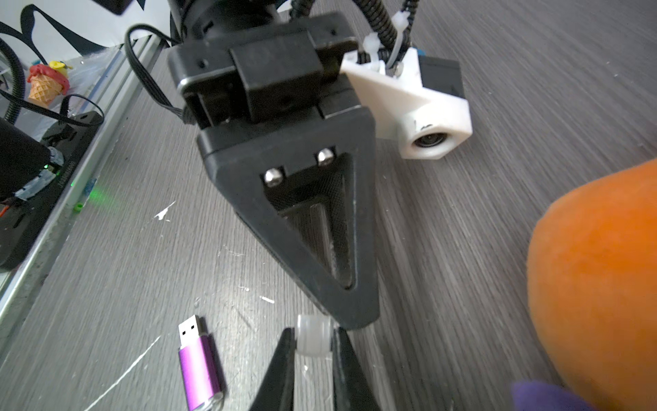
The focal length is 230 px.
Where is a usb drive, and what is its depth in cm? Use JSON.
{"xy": [204, 394], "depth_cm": 12.2}
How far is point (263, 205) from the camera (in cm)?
8.2
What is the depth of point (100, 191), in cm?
23.9
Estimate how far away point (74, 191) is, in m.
0.25
